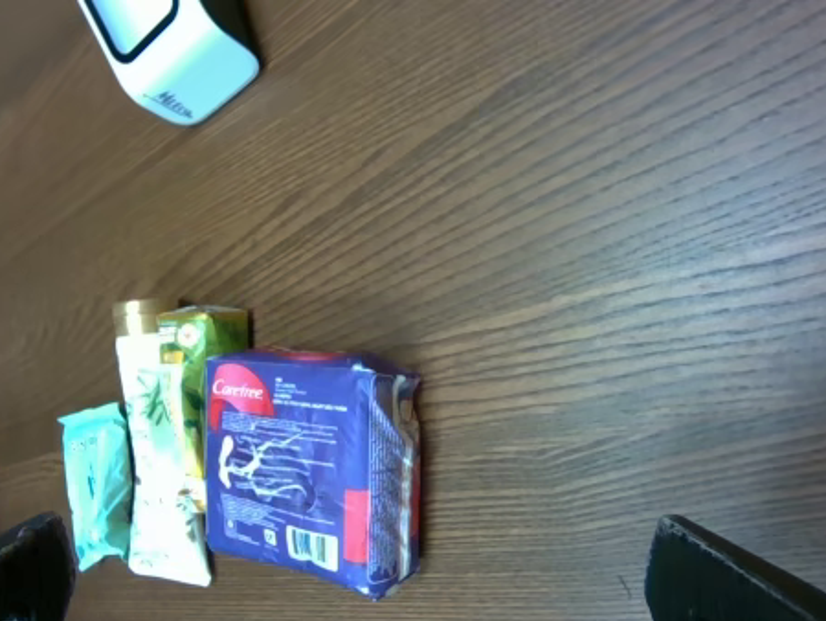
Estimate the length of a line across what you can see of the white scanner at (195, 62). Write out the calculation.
Real size ≈ 10.2 cm
Endpoints: (111, 62), (257, 62)
Size in the image = 257 - 111 = 146 px
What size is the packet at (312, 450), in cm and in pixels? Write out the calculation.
Real size ≈ 11.6 cm
Endpoints: (310, 572), (314, 354)
Size in the image = √((314 - 310)² + (572 - 354)²) = 218 px
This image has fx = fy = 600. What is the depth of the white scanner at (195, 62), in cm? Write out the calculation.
Depth = focal length · real size / size in the image = 600 · 10.2 / 146 = 41.9 cm
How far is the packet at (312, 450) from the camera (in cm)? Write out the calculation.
Depth = focal length · real size / size in the image = 600 · 11.6 / 218 = 31.9 cm
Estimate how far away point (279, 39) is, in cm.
41.3
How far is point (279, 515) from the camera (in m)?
0.324
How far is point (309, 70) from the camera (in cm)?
39.8
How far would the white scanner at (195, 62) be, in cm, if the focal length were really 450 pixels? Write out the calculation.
Depth = focal length · real size / size in the image = 450 · 10.2 / 146 = 31.4 cm
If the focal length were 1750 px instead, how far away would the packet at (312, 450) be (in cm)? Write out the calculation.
Depth = focal length · real size / size in the image = 1750 · 11.6 / 218 = 93.1 cm
